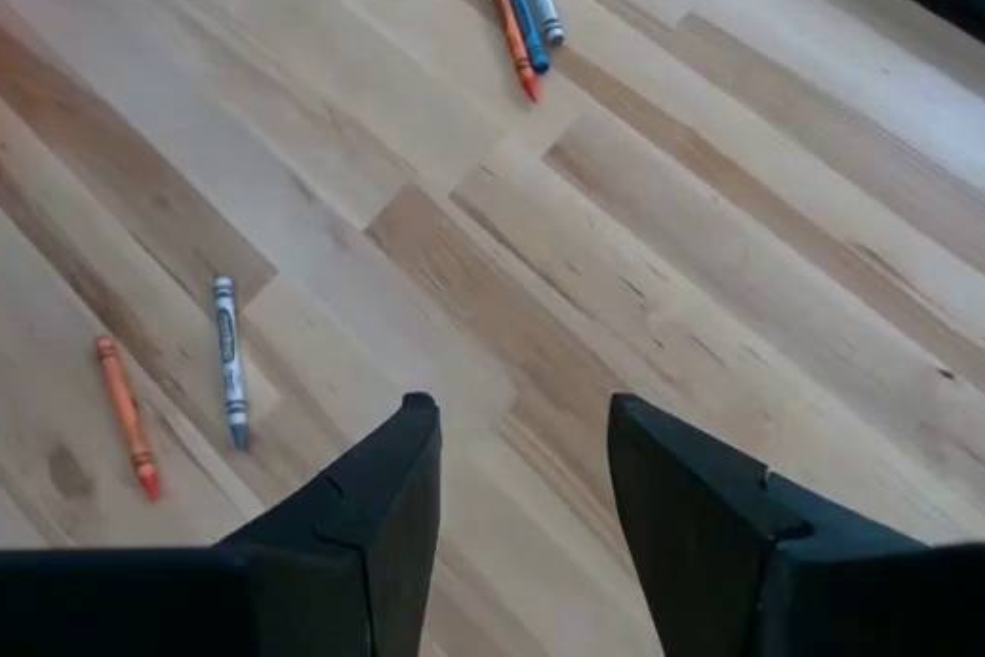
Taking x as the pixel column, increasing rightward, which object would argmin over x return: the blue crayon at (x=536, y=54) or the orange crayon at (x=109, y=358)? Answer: the orange crayon
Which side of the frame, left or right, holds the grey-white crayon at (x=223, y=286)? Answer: left
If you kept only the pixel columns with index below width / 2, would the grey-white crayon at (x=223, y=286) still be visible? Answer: yes
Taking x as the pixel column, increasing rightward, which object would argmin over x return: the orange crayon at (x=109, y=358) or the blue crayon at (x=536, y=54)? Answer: the orange crayon
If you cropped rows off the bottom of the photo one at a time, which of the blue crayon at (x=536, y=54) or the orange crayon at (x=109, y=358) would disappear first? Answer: the orange crayon
